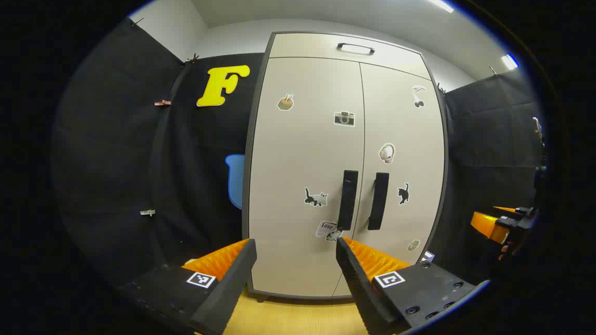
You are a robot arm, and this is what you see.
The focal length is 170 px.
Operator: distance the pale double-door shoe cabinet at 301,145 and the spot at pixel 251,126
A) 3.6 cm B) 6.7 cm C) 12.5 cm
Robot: C)
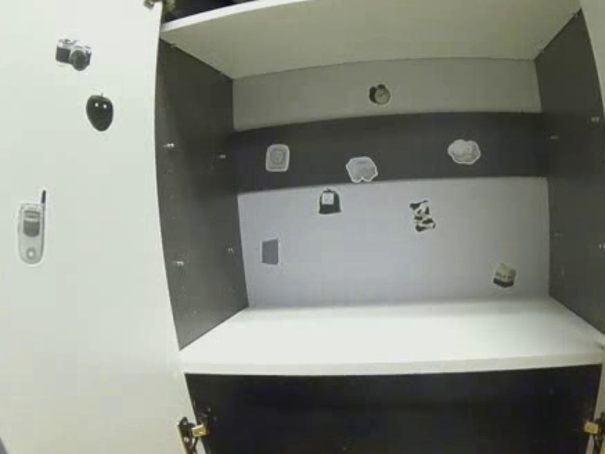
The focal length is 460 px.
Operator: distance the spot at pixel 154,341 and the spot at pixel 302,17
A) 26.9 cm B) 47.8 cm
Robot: B)
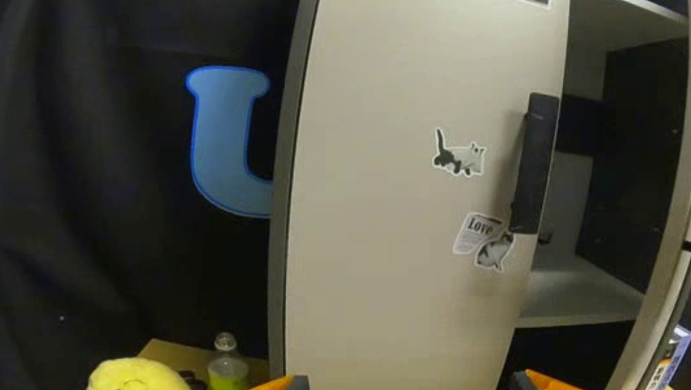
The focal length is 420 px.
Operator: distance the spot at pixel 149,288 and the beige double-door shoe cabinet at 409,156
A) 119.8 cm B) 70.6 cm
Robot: B)
